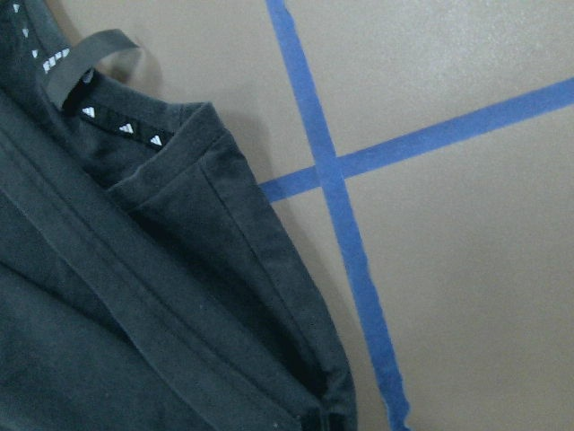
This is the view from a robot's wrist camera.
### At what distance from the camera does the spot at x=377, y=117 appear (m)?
0.176 m

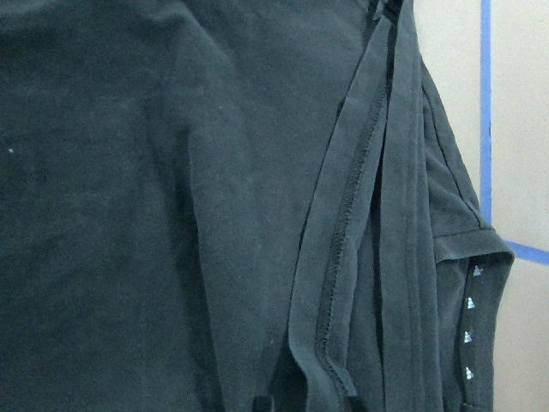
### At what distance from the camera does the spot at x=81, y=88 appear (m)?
0.183 m

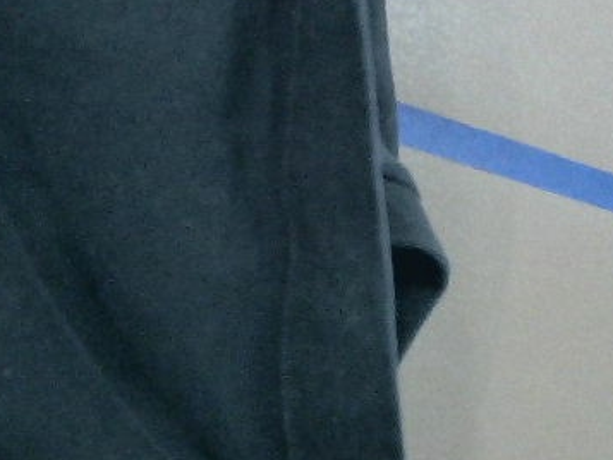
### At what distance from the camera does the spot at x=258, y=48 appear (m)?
0.164 m

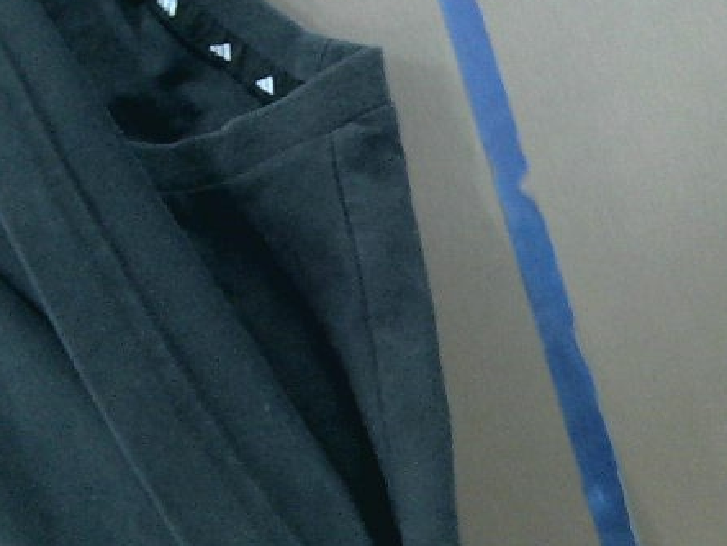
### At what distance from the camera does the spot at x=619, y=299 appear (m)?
0.194 m

